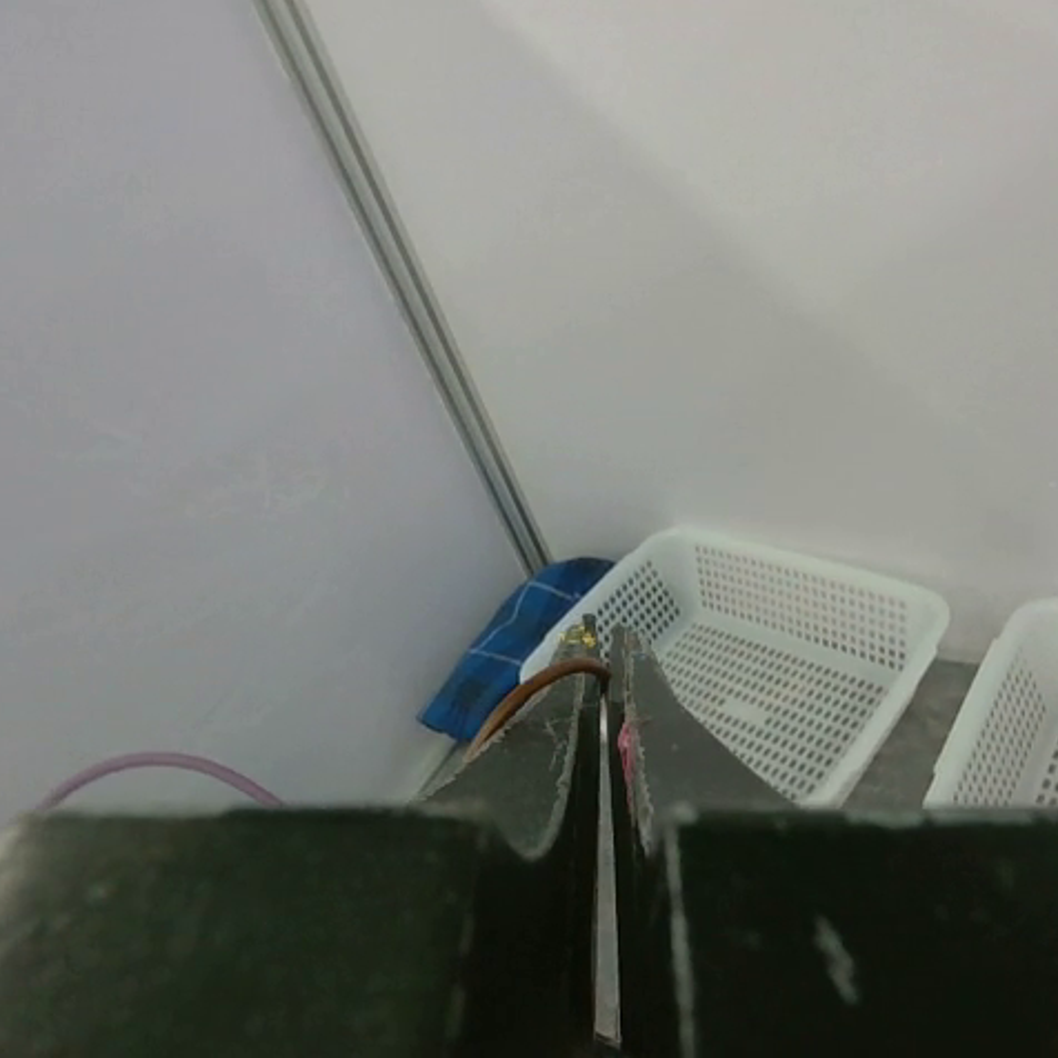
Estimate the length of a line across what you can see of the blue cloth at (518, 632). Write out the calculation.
Actual span ≈ 24.0 cm
Opposite edges: (440, 730), (578, 559)
Span in pixels = √((578 − 440)² + (730 − 559)²) = 220 px
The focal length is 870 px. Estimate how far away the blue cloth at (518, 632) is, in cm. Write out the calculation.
Depth = focal length × actual span ÷ span in pixels = 870 × 24.0 ÷ 220 = 94.9 cm
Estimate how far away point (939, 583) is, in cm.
83.1
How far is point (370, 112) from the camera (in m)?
0.814
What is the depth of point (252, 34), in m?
0.761
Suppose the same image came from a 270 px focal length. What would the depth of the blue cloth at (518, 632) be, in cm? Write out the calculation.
Depth = focal length × actual span ÷ span in pixels = 270 × 24.0 ÷ 220 = 29.5 cm
